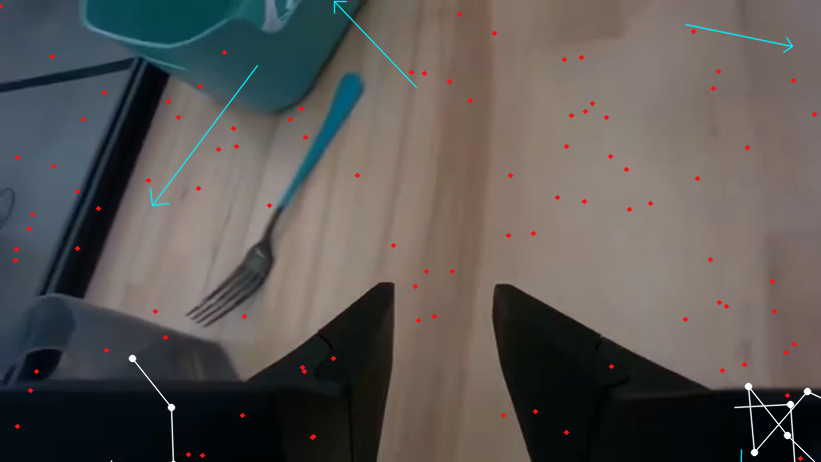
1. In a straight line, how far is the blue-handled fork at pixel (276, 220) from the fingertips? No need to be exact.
about 16 centimetres
